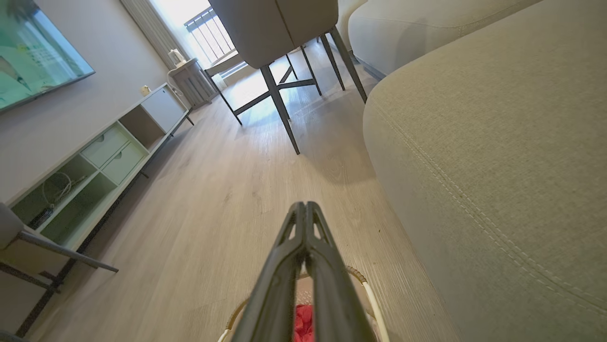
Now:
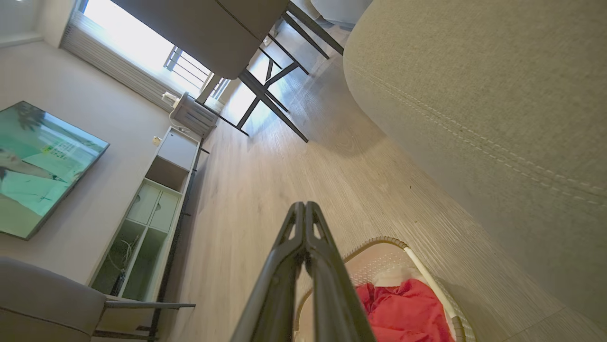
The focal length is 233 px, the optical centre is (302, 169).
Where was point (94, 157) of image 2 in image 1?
[70, 78]
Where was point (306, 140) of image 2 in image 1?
[298, 152]
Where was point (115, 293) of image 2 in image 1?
[34, 227]
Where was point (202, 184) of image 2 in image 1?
[174, 151]
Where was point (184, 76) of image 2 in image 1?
[200, 43]
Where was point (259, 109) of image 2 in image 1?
[262, 105]
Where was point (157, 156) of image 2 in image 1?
[139, 106]
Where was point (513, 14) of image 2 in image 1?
[532, 123]
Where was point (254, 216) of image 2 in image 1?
[217, 203]
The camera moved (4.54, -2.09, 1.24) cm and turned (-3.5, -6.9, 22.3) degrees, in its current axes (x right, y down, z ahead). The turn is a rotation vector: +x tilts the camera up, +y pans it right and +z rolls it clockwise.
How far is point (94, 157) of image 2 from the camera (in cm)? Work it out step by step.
In image 1: (70, 78)
Lens distortion: too large to triangulate
Estimated depth ≈ 206.4 cm
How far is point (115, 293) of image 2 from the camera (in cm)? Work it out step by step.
In image 1: (34, 227)
Lens distortion: too large to triangulate
Estimated depth ≈ 133.6 cm
